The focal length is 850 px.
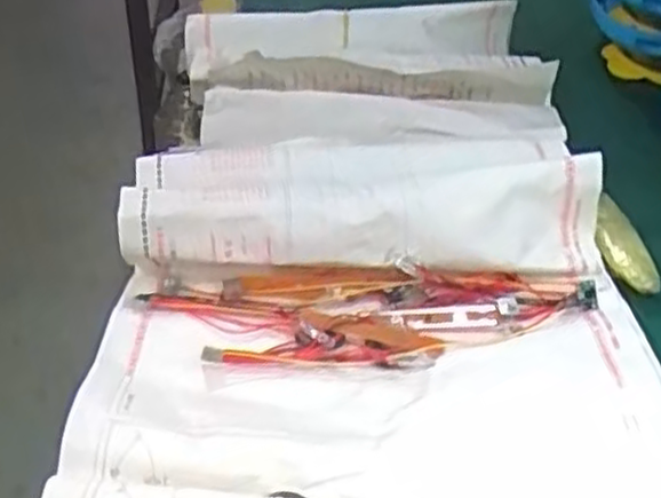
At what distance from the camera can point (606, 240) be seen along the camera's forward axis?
545mm

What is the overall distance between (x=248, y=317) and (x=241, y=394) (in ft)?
0.194

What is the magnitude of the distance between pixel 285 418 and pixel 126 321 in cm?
11.0

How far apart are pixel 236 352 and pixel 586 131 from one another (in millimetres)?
319

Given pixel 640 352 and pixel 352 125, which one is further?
pixel 352 125

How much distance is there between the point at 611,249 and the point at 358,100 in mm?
209

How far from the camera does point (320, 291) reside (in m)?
0.510

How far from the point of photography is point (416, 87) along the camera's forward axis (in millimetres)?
649

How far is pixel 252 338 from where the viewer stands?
473mm

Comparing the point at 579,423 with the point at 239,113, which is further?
the point at 239,113

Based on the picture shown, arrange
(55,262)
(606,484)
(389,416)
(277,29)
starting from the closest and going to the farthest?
(606,484), (389,416), (277,29), (55,262)

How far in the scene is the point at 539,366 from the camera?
0.444 meters

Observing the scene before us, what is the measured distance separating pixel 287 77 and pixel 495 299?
0.891 ft

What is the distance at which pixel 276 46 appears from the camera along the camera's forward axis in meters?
0.719

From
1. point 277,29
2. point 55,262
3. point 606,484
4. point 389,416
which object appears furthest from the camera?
point 55,262

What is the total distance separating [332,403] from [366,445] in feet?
0.113

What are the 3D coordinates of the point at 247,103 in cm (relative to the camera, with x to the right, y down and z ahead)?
(-6.3, -11.0, 63.4)

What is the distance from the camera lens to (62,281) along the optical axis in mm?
2058

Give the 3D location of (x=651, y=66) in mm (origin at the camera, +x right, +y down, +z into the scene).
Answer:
(276, -157, 748)

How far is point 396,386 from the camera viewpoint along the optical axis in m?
0.445

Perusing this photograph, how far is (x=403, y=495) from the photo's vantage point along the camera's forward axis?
0.375 m

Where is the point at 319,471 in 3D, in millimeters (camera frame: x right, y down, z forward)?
(-5, 102, 398)
